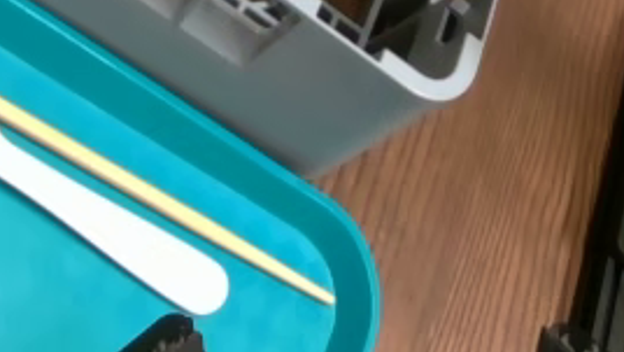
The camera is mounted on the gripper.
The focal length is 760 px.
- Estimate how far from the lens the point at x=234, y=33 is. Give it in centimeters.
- 28.7 centimeters
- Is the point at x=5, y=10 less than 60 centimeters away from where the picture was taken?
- Yes
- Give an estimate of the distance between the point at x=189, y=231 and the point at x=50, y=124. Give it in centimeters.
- 7.0 centimeters
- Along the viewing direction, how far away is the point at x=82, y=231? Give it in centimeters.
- 29.7 centimeters
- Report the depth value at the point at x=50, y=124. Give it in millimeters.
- 304 millimeters
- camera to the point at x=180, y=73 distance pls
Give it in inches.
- 12.3 inches
